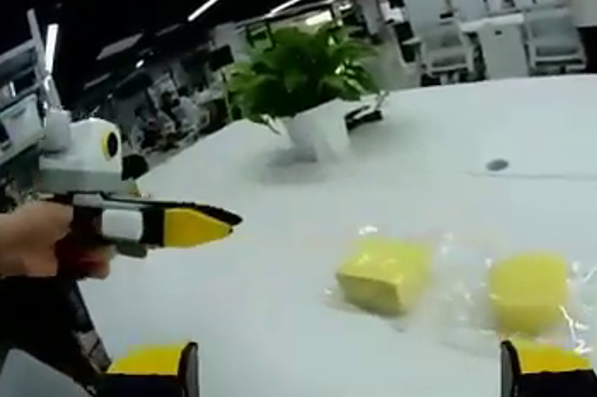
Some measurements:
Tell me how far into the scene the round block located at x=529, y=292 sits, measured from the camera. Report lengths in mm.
Its depth is about 271 millimetres.
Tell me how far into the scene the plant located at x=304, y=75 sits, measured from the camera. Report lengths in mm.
Its depth is about 742 millimetres.
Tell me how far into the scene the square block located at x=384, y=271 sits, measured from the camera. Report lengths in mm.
Its depth is about 363 millimetres.
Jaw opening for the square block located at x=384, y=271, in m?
Best guess: 0.098 metres.
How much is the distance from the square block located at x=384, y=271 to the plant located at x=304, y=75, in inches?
approx 20.4 inches
